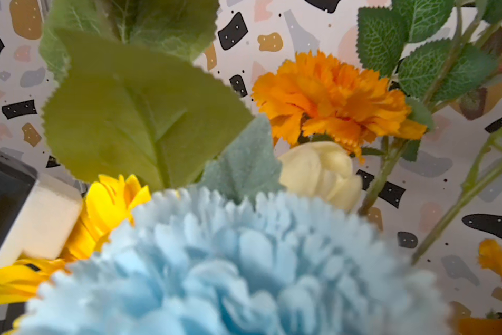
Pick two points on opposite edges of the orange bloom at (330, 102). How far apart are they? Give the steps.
Real size ~ 6.9 cm
Edge pixels: (253, 91), (409, 114)
Size in the image = sqrt((409 - 253)**2 + (114 - 91)**2) = 158 px
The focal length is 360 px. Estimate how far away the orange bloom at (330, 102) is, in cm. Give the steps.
Distance from the camera = focal length * real size / size in the image = 360 * 6.9 / 158 = 15.7 cm
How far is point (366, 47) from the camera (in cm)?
17.8
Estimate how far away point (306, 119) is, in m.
0.160
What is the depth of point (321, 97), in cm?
15.2
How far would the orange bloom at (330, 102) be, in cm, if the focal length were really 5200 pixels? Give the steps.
Distance from the camera = focal length * real size / size in the image = 5200 * 6.9 / 158 = 227.1 cm
